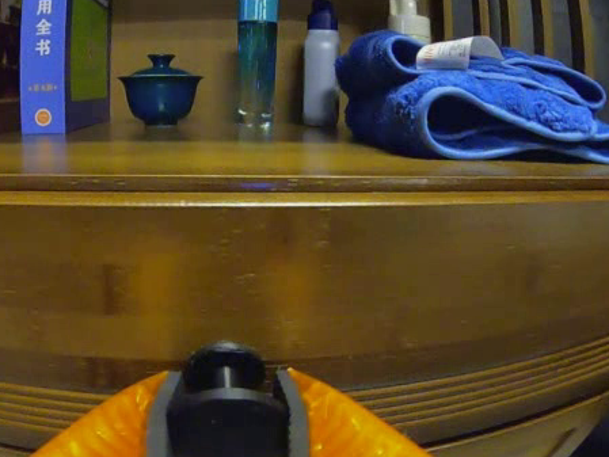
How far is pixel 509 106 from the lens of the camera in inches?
7.87

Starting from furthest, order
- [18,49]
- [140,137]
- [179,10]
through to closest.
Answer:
[179,10], [18,49], [140,137]

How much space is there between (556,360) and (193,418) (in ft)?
0.543

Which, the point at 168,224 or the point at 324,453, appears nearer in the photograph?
the point at 324,453

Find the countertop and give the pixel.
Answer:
[209, 164]

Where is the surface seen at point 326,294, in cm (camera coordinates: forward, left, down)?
(14.3, -0.7, 2.5)

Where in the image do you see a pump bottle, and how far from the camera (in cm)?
(403,4), 37.2 cm

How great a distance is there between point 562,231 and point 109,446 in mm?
173

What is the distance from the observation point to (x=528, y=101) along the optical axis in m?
0.202

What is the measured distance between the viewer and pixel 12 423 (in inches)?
5.30

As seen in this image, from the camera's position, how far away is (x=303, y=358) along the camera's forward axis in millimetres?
149

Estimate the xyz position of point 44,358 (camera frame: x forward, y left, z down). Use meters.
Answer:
(0.131, 0.089, 0.055)

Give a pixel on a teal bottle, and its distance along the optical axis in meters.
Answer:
[257, 56], 0.361 meters

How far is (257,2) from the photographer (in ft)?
1.097

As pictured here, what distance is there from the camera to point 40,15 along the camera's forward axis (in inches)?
9.90

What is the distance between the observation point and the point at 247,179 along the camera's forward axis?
13.6 cm

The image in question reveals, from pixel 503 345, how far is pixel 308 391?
89 mm

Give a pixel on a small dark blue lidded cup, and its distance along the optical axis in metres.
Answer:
(160, 90), 0.333 metres

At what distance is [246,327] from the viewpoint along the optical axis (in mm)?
141

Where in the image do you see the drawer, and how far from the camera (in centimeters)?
(195, 286), 13.3 centimeters

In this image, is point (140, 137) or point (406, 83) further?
point (140, 137)

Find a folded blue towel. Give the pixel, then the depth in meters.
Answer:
(480,110), 0.200 meters

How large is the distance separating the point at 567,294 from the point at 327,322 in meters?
0.109
